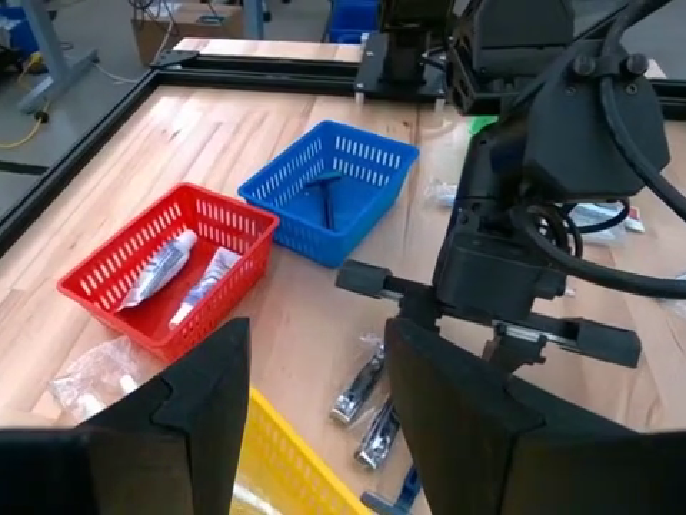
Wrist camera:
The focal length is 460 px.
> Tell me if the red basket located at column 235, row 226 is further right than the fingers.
no
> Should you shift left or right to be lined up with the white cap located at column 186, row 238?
left
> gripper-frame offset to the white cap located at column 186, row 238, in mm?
96 to the left, 70 down and 312 forward
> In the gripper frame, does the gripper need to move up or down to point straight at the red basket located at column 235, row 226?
down
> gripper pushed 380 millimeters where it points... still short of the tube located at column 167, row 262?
no
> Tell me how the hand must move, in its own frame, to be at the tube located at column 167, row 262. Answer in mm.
107 to the left, 83 down and 281 forward
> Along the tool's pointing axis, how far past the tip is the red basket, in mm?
304
